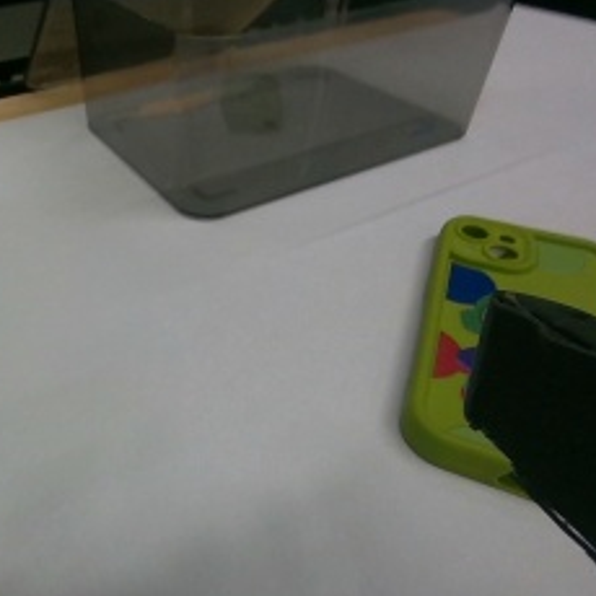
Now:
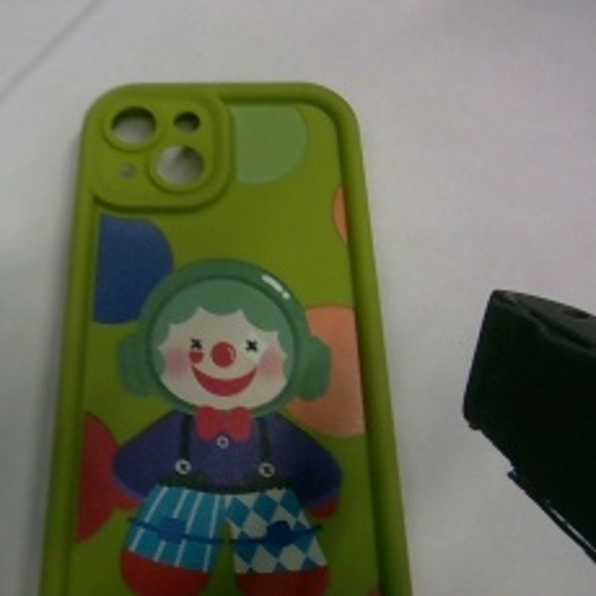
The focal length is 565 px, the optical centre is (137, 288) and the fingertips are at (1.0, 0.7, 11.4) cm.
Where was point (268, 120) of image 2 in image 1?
[559, 250]
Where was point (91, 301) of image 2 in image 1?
[445, 292]
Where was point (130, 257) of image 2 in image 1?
[469, 281]
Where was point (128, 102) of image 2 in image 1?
[472, 222]
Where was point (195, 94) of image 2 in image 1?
[514, 228]
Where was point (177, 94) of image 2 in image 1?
[503, 226]
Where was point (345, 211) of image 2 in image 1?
out of view
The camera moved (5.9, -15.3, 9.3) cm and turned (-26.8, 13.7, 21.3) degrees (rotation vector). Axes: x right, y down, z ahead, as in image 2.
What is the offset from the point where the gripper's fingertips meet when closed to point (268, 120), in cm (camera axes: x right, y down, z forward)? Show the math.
In image 1: (559, 250)
Lens distortion: small
Without the rotation = (559, 250) rotated by (26.8, -13.7, -21.3) degrees = (348, -162)
Disparity in y = -162 - 120 = -282 px
Pixels from centre = -162 - 288 = -450 px
Depth = (focal length * move down - pixels from centre * move ahead) / disparity = (565 * (-15.3) - (-450) * 9.3) / (-282) = (-8644.5 - (-4185)) / (-282) = -4459.5 / (-282) = 15.8 cm
Right of the camera = (x - centre x) * depth / focal length = (268 - 137) * 15.8 / 565 = 3.7 cm
Down from the camera = (y - centre y) * depth / focal length = (120 - 288) * 15.8 / 565 = -4.7 cm
Offset = (right, down, depth) - fingertips = (3.7, -4.7, 15.8) - (1.0, 0.7, 11.4) = (2.7, -5.4, 4.4) cm
Is that point where the fingertips would close? no
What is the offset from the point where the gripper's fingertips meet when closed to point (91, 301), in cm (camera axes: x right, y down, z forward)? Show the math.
In image 1: (445, 292)
Lens distortion: small
Without the rotation = (445, 292) rotated by (26.8, -13.7, -21.3) degrees = (250, -74)
Disparity in y = -74 - 301 = -375 px
Pixels from centre = -74 - 288 = -362 px
Depth = (focal length * move down - pixels from centre * move ahead) / disparity = (565 * (-15.3) - (-362) * 9.3) / (-375) = (-8644.5 - (-3366.6)) / (-375) = -5277.9 / (-375) = 14.1 cm
Right of the camera = (x - centre x) * depth / focal length = (91 - 137) * 14.1 / 565 = -1.1 cm
Down from the camera = (y - centre y) * depth / focal length = (301 - 288) * 14.1 / 565 = 0.3 cm
Offset = (right, down, depth) - fingertips = (-1.1, 0.3, 14.1) - (1.0, 0.7, 11.4) = (-2.1, -0.4, 2.7) cm
Is that point where the fingertips would close? no
